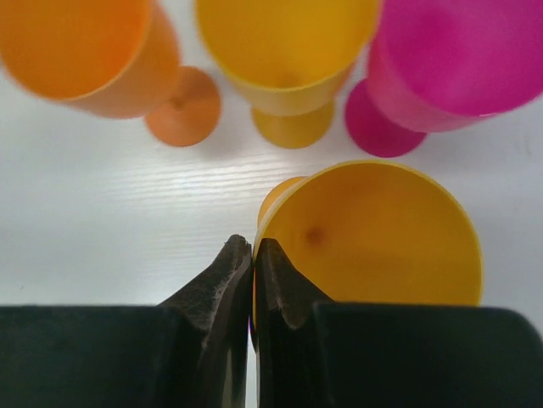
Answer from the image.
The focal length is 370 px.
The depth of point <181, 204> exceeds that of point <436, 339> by three hundred millimetres.
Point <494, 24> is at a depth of one hundred ninety-two millimetres.
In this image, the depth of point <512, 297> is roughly three hundred twelve millimetres.
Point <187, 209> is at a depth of three hundred thirty-two millimetres.
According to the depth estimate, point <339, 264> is one hundred eighty-two millimetres from the camera.
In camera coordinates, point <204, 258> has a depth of three hundred thirty-one millimetres.
